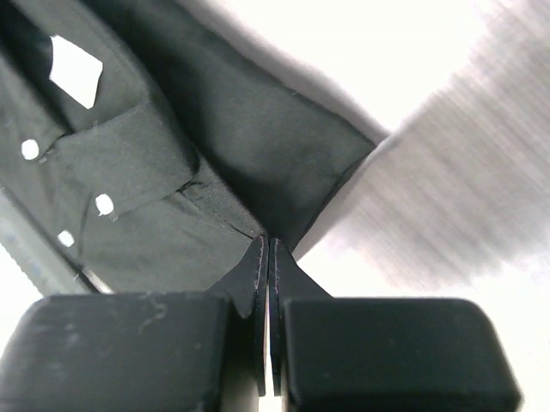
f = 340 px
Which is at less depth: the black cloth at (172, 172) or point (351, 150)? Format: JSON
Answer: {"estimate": "point (351, 150)"}
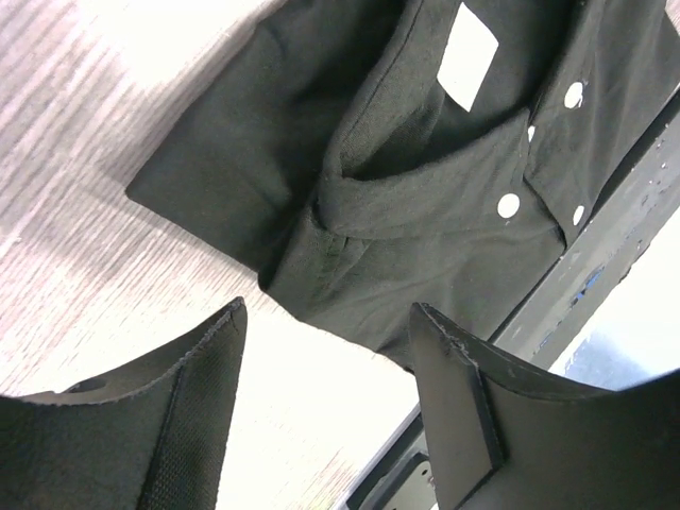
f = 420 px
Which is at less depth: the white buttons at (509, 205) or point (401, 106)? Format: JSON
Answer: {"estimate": "point (401, 106)"}
